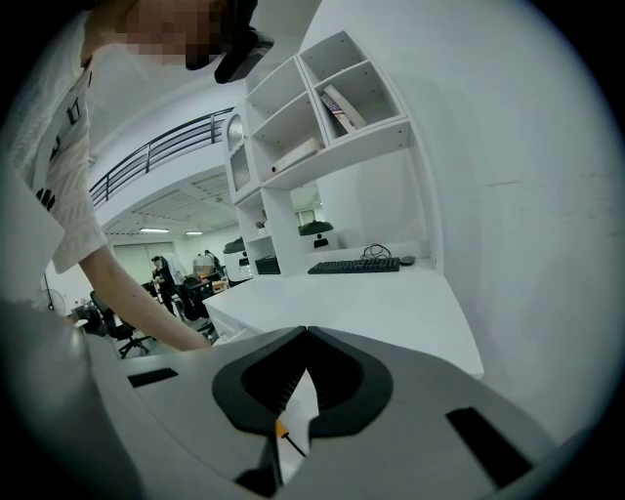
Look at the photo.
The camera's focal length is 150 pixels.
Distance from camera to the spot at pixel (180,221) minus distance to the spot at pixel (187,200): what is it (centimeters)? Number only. 71
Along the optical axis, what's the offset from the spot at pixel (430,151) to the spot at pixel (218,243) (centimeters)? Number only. 457
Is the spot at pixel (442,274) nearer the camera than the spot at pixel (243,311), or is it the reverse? spot at pixel (442,274)
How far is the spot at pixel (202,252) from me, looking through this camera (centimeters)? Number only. 469
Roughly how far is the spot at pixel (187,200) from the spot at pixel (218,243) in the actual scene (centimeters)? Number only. 233
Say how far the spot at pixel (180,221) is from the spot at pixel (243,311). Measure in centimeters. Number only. 486
